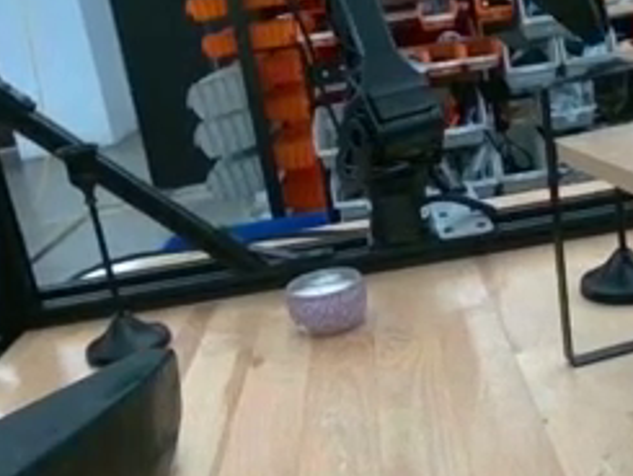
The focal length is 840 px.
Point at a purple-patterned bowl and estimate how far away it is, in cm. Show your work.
Pixel: (326, 306)
Endpoints: (288, 302), (365, 302)
Size in pixels = 365 − 288 = 77 px
Actual size ≈ 5.9 cm
Distance from the camera = focal length × actual size / size in pixels = 840 × 5.9 / 77 = 64.4 cm
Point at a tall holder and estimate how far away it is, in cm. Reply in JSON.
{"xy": [125, 327], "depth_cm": 69.2}
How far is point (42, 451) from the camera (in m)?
0.08
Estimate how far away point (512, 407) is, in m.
0.50
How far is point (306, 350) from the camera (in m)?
0.63
